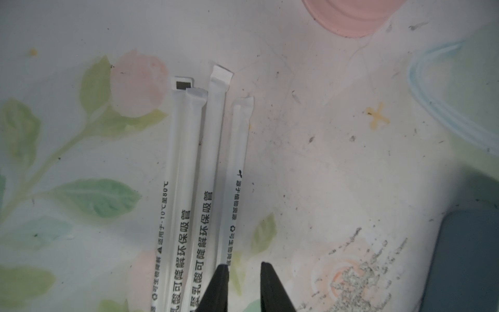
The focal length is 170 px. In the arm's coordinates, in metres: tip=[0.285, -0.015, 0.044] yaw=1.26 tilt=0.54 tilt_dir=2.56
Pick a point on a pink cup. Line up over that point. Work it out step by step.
Pink cup: pixel (352, 18)
Going straight down, the gripper lands at: (236, 242)
Gap right in the image: about 0.084 m
Gap up in the image: about 0.152 m
Image right, in the arm's axes = (cos(yaw), sin(yaw)) = (cos(1.26), sin(1.26)) = (0.306, 0.952)
Image up, in the arm's axes = (-sin(yaw), cos(yaw)) = (-0.952, 0.306)
Move = gap right * image right + gap up * image up = 0.084 * (0.306, 0.952) + 0.152 * (-0.952, 0.306) = (-0.119, 0.126) m
Goal = tip + move = (0.285, -0.015) + (-0.119, 0.126) = (0.166, 0.111) m
Distance to move = sqrt((-0.119)^2 + 0.126^2) = 0.173 m
Already lined up (within 0.02 m)? 0.173 >= 0.02, so no
